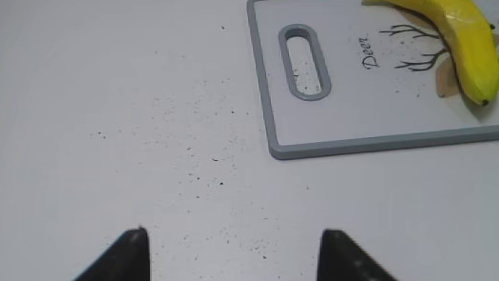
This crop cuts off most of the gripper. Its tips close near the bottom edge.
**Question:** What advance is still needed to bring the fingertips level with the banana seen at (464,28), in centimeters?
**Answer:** 34.5 cm

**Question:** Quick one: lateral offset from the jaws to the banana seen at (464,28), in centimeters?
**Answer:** right 21.7 cm

